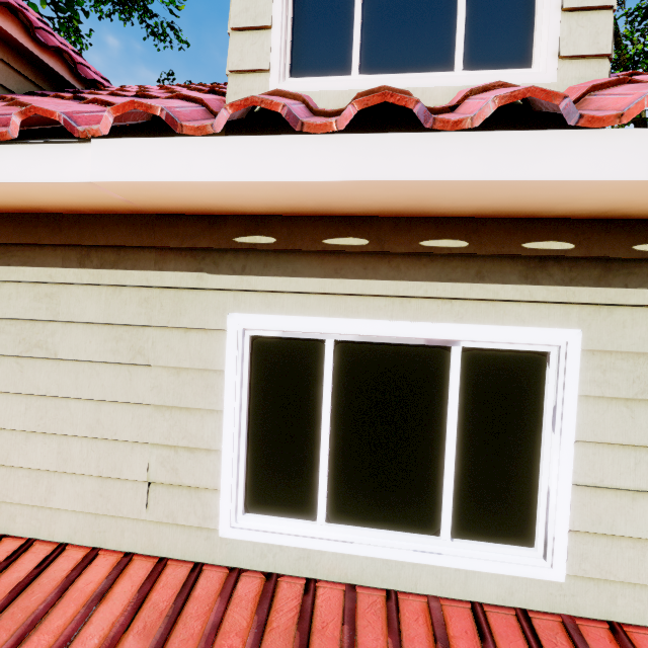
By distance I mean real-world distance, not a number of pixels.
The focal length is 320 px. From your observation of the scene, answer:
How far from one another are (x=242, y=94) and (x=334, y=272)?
1.21 m

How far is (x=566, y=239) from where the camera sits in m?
1.76

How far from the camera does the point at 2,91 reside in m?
3.31

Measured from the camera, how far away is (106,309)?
2.09 metres

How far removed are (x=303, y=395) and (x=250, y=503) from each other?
78cm

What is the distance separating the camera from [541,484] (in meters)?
1.83

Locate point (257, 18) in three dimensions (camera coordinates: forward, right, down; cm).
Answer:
(192, -39, -181)

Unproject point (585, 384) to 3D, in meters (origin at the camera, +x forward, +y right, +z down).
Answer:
(1.76, 1.42, 0.33)

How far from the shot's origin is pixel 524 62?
1.81 metres

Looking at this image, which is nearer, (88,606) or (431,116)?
(431,116)

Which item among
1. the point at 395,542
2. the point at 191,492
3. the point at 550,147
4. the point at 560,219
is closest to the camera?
the point at 550,147

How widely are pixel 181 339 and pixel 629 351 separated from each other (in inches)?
101

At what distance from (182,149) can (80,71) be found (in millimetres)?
4172

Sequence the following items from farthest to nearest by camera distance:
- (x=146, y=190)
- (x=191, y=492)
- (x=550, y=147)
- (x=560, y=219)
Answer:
(x=191, y=492)
(x=560, y=219)
(x=146, y=190)
(x=550, y=147)

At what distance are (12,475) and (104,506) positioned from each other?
0.71m

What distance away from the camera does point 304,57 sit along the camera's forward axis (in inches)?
76.9

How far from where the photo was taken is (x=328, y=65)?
194 cm

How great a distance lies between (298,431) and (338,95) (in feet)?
6.60

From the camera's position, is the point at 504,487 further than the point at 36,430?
No

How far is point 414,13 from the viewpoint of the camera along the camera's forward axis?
1.87m

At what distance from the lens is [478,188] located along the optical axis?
1.43 metres

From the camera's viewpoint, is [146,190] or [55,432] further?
[55,432]

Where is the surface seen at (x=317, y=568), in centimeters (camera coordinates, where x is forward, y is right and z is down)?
(196, -4, 148)
